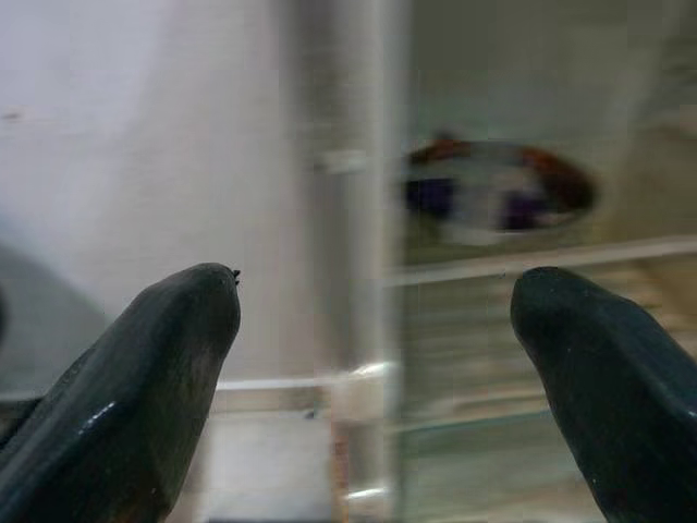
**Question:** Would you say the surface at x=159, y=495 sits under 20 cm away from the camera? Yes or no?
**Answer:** yes

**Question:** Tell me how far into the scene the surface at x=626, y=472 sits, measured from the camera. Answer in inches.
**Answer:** 2.6 in

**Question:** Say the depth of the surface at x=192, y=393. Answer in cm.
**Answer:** 7.5 cm

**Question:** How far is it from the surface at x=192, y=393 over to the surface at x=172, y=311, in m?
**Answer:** 0.015 m

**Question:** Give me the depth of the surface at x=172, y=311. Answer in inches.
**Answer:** 2.8 in

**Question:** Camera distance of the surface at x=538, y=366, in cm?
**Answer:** 9.3 cm

